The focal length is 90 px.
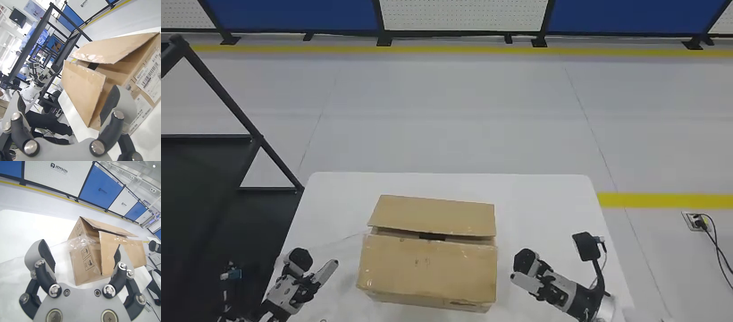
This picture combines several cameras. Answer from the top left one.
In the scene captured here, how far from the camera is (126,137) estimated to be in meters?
0.081

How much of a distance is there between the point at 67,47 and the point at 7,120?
102.0 cm

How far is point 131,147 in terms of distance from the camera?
2.92 inches

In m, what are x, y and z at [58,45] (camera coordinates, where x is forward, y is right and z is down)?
(3.679, -0.951, -1.450)

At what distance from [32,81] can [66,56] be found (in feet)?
1.472

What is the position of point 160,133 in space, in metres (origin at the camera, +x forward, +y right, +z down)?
(0.230, 0.199, 0.132)

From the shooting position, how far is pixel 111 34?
1.857 m

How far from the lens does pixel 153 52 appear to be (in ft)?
0.654

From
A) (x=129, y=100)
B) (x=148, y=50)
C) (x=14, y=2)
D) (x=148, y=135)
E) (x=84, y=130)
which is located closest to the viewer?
(x=129, y=100)

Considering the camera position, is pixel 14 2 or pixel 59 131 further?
pixel 14 2

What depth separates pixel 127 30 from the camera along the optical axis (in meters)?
1.557

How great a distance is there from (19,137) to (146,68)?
249 mm

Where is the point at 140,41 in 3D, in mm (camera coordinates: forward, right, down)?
(191, 120, -78)

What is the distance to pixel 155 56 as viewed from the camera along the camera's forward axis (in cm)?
20.7

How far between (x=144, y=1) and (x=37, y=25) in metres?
1.978

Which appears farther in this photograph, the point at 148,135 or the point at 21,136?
the point at 148,135

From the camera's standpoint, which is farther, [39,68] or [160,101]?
[39,68]

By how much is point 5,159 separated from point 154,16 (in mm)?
1862

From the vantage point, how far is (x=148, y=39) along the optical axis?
0.604 ft

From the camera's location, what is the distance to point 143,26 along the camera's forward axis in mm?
1331

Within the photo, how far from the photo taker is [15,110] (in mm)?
78

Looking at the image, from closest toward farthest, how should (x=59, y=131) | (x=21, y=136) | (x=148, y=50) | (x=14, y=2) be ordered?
(x=21, y=136) → (x=148, y=50) → (x=59, y=131) → (x=14, y=2)

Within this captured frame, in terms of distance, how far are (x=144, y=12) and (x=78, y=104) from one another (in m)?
1.975
